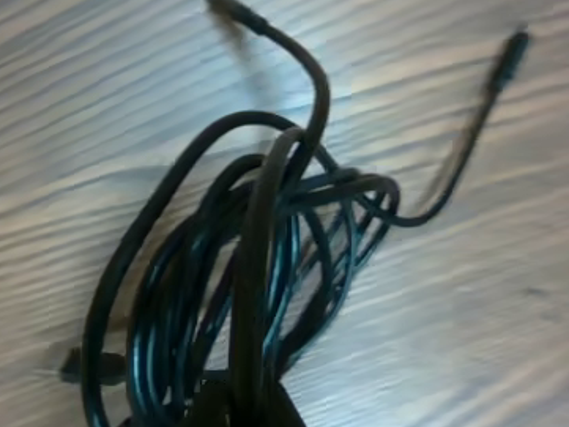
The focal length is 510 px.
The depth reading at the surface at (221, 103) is 24.1cm.
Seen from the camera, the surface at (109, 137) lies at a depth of 23.4cm.
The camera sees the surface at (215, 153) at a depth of 24.1cm.
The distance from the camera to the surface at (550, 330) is 26.9cm.
